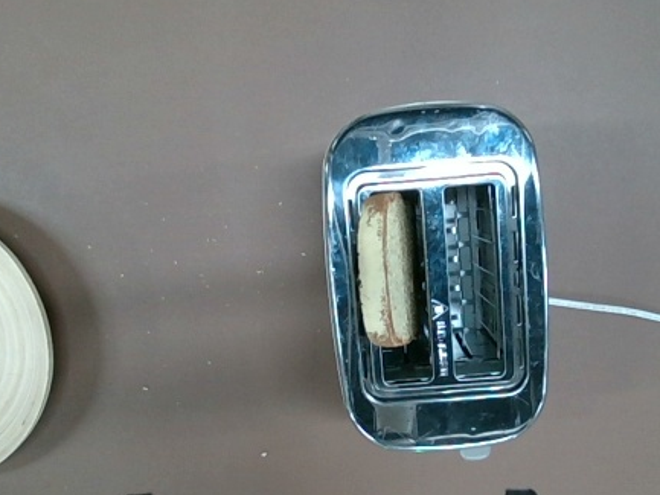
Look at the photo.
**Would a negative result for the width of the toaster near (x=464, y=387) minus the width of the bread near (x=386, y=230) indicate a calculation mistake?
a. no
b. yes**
b.

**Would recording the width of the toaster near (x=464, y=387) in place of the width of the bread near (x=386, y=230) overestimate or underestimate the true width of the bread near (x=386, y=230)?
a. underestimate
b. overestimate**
b.

